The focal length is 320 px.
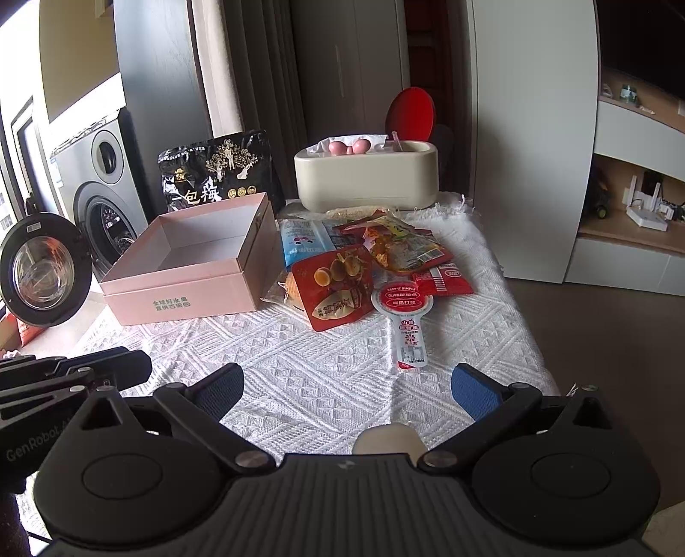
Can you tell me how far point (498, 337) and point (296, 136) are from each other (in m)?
0.75

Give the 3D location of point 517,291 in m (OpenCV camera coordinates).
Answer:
(0.678, 0.008, 1.136)

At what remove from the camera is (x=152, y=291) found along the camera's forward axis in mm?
315

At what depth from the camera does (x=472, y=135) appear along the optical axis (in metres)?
0.91

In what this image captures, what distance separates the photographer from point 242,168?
515 millimetres

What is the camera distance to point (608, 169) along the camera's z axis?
99.0cm

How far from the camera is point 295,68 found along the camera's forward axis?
73.3 cm

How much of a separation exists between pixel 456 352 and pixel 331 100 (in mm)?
824

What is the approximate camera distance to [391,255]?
353 millimetres

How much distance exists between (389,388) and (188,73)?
776 millimetres

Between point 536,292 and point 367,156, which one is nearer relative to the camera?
point 367,156

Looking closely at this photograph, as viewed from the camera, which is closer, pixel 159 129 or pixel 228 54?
pixel 228 54

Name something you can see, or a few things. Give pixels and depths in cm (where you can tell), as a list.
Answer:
- blue packet [304, 240]: 35.4 cm
- empty pink box [192, 266]
- red egg packet [338, 287]: 30.4 cm
- cream container [366, 180]: 49.1 cm
- black plum bag [218, 176]: 52.3 cm

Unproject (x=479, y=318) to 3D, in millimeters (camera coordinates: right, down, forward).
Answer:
(134, 29, 301)

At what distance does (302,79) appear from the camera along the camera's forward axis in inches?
30.74

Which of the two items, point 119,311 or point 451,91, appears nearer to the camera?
point 119,311

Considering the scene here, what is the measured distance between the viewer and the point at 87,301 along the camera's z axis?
53.23 inches

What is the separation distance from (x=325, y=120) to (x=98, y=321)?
79.2 centimetres
